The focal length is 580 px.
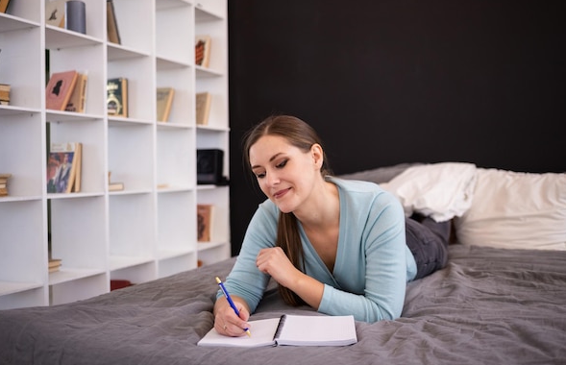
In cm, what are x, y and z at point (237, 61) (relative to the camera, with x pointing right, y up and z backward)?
(-32, 86, -414)

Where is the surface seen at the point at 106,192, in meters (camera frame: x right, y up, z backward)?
(-0.91, -0.05, -2.99)

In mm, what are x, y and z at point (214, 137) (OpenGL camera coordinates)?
(-488, 320, -4146)

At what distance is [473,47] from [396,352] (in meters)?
2.59

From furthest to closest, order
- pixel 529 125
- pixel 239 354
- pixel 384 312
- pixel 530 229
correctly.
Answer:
1. pixel 529 125
2. pixel 530 229
3. pixel 384 312
4. pixel 239 354

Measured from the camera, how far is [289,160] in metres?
1.62

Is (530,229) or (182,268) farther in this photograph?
(182,268)

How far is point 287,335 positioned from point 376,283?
14.3 inches

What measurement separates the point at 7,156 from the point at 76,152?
0.37 m

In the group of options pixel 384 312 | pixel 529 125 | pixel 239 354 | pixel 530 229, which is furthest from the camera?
pixel 529 125

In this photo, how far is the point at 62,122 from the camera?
310 cm

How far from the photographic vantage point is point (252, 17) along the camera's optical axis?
408 centimetres

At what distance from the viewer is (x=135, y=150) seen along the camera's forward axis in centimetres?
342

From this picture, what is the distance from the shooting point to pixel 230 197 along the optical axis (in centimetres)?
424

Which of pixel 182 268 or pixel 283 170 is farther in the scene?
pixel 182 268

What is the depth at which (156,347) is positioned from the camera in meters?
1.29

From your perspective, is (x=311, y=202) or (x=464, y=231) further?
(x=464, y=231)

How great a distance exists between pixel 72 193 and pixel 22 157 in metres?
0.30

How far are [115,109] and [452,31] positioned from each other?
2.04 metres

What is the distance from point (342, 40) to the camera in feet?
12.4

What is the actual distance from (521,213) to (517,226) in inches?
2.4

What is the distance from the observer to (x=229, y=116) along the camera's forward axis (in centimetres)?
419

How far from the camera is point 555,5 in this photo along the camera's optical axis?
3.20 metres
